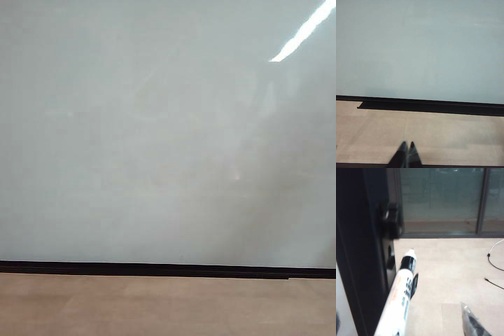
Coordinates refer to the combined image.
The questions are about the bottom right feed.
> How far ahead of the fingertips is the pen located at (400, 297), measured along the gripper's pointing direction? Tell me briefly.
1.0 centimeters ahead.
